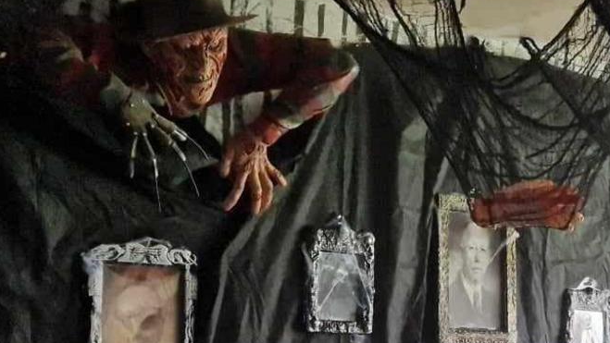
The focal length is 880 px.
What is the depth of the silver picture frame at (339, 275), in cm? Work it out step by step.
Edges: (338, 216), (340, 334)
Actual size ≈ 26.2 cm
Size in the image = sqrt((340 - 338)^2 + (334 - 216)^2) = 118 px
Distance from the camera = focal length * actual size / size in the image = 880 * 26.2 / 118 = 195.4 cm
